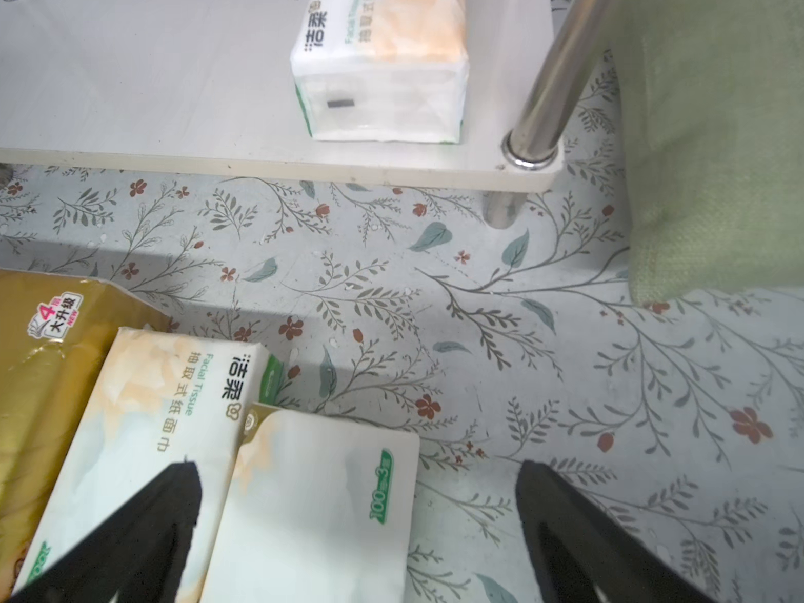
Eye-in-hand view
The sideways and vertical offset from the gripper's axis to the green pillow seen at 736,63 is 7.4 in to the right and 4.2 in up.
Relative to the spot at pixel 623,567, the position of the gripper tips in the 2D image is higher.
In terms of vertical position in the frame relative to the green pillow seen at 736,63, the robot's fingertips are further down.
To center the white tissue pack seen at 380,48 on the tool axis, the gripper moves 0.4 in to the right and 4.3 in up.
